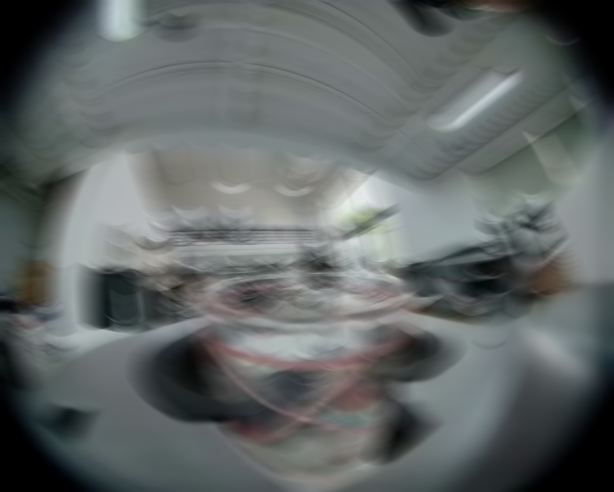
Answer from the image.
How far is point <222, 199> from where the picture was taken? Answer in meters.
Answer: 6.54 m
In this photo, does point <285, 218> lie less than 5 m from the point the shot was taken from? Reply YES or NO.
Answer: NO
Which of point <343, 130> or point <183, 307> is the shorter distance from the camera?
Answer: Point <343, 130>
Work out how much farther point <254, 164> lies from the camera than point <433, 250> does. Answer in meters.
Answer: 3.22 m
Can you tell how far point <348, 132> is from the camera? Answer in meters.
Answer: 1.62 m
